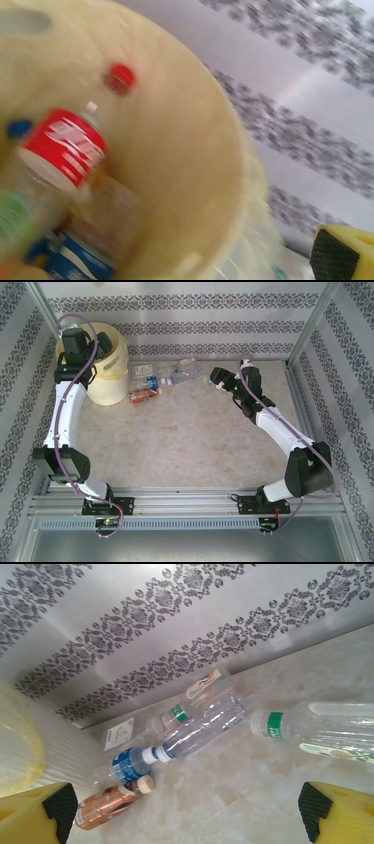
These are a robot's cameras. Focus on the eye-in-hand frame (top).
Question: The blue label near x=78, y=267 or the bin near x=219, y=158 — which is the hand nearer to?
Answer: the bin

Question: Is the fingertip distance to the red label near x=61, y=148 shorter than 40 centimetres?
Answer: yes

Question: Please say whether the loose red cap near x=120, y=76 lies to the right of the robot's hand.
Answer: no

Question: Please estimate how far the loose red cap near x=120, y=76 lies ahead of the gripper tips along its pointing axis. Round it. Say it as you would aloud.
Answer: twenty-five centimetres

